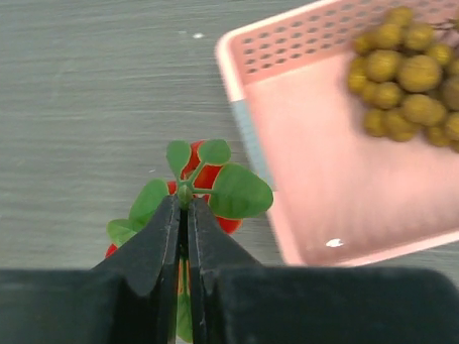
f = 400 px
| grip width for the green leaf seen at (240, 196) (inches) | 1 |
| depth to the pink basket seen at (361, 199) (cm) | 35 |
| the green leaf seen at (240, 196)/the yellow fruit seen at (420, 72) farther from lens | yellow fruit |
